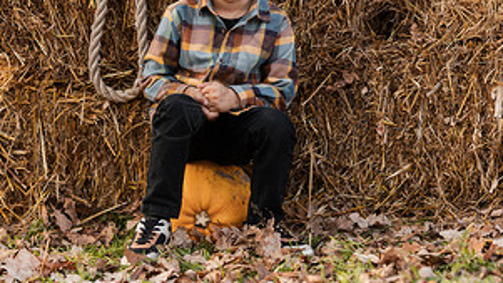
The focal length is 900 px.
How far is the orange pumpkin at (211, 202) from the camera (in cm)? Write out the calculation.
Edge pixels: (182, 198), (249, 197)
Real size ≈ 27.0 cm
Size in the image = √((249 − 182)² + (198 − 197)²) = 67 px
Distance = focal length × real size ÷ size in the image = 900 × 27.0 ÷ 67 = 362.7 cm
